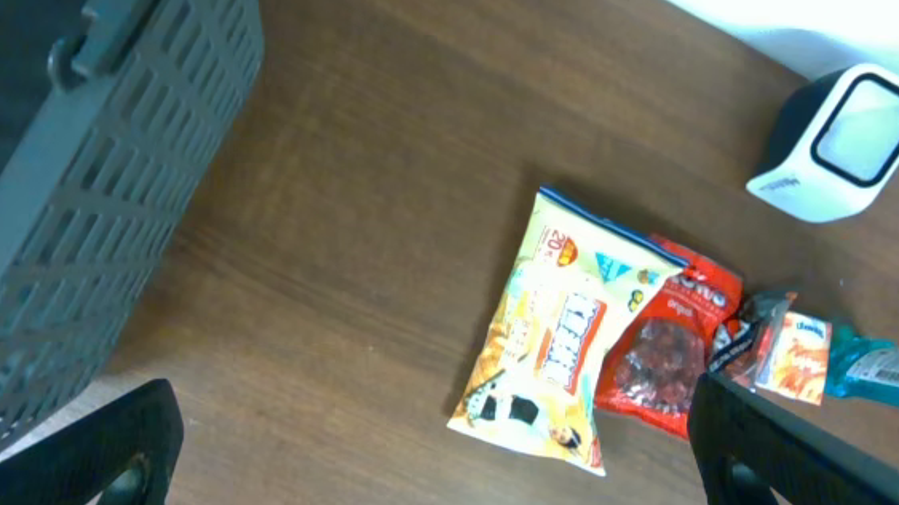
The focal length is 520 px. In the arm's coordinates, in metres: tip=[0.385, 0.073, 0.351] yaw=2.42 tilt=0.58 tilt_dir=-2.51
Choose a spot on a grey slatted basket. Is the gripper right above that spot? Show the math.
Grey slatted basket: pixel (72, 173)
Going straight down, the gripper lands at: (379, 306)
Offset right in the picture ≈ -0.137 m
Offset up in the picture ≈ 0.067 m
Picture right, in the arm's axes = (cos(yaw), sin(yaw)) = (cos(2.42), sin(2.42)) = (-0.751, 0.661)
Picture up, in the arm's axes = (-sin(yaw), cos(yaw)) = (-0.661, -0.751)
Move = offset right · picture right + offset up · picture up = -0.137 · (-0.751, 0.661) + 0.067 · (-0.661, -0.751) = (0.059, -0.141) m
Goal = tip + move = (0.385, 0.073) + (0.059, -0.141) = (0.444, -0.068) m
Distance to move = √(0.059² + (-0.141)²) = 0.153 m
Lined up (within 0.02 m)? 0.153 ≥ 0.02, so no
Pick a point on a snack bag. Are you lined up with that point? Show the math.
Snack bag: pixel (566, 334)
Going straight down, the gripper lands at: (379, 306)
Offset right in the picture ≈ 0.153 m
Offset up in the picture ≈ -0.021 m
Picture right, in the arm's axes = (cos(yaw), sin(yaw)) = (cos(2.42), sin(2.42)) = (-0.751, 0.661)
Picture up, in the arm's axes = (-sin(yaw), cos(yaw)) = (-0.661, -0.751)
Move = offset right · picture right + offset up · picture up = 0.153 · (-0.751, 0.661) + (-0.021) · (-0.661, -0.751) = (-0.101, 0.117) m
Goal = tip + move = (0.385, 0.073) + (-0.101, 0.117) = (0.284, 0.190) m
Distance to move = √((-0.101)² + 0.117²) = 0.155 m
Lined up (within 0.02 m)? 0.155 ≥ 0.02, so no
